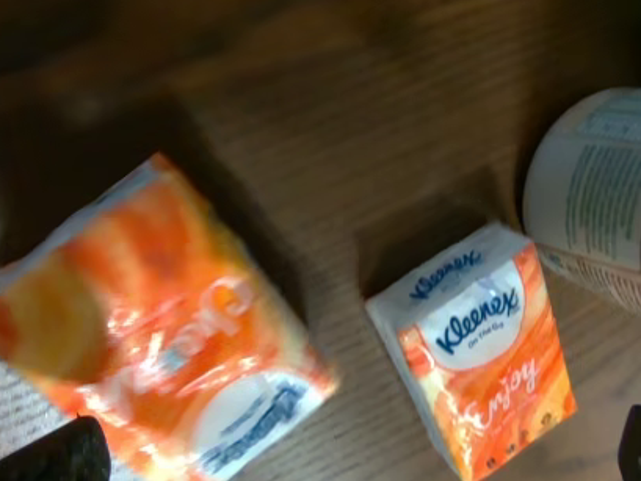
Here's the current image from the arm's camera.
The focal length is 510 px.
A gripper closing on the orange packet at column 137, row 318 needs an opening of about 51 millimetres.
The estimated depth of the orange packet at column 137, row 318 from the camera is 109 millimetres.
